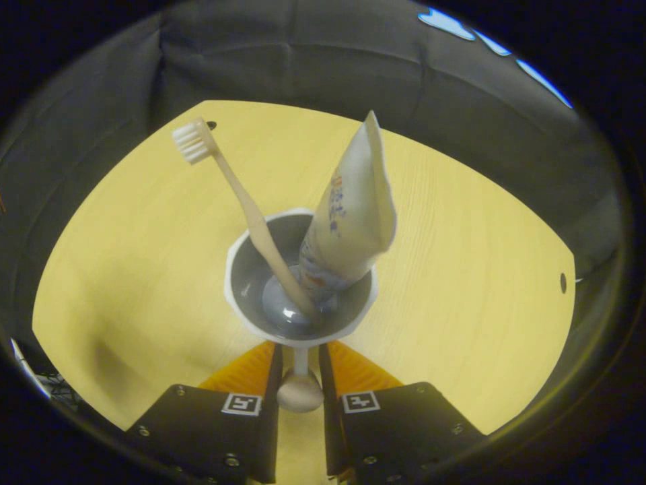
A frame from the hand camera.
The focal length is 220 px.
please estimate depth for the wooden desktop at (137, 269)
Answer:
0.190m
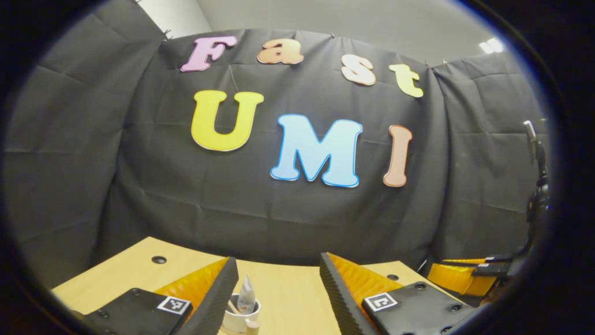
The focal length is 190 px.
please estimate depth for the spot at (210, 89)
Answer:
0.800m
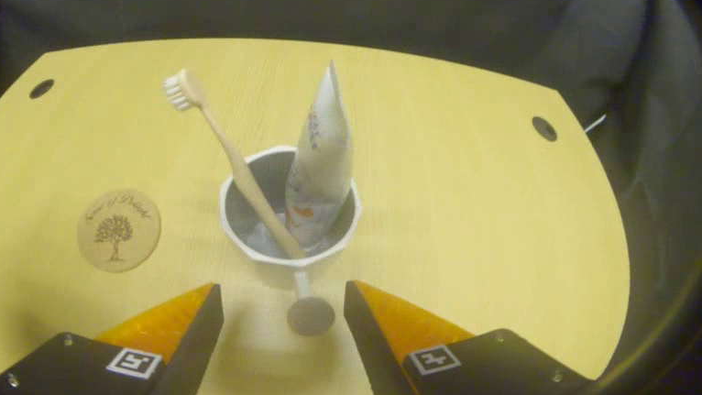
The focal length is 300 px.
please estimate depth for the pale wood-grain desktop at (477, 220)
Answer:
0.293m
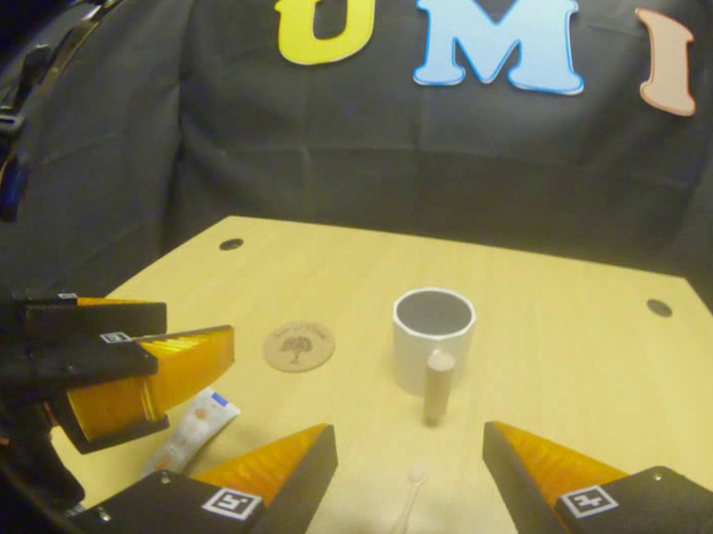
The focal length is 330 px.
please estimate depth for the cup at (432, 339)
Answer:
0.260m
